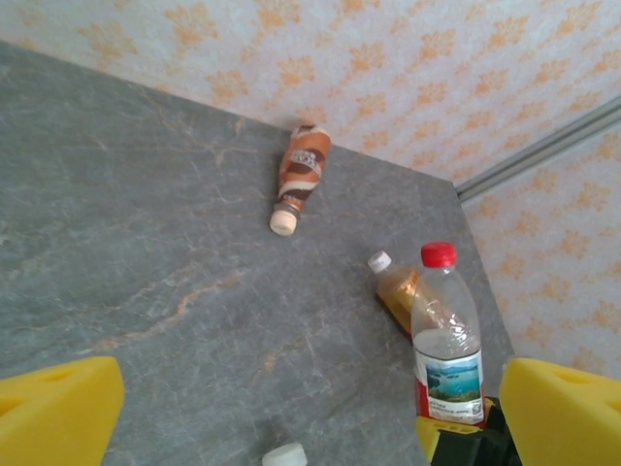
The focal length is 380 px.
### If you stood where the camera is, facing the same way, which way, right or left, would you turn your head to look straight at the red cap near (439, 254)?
right

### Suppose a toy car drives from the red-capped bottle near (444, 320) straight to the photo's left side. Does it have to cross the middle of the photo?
yes

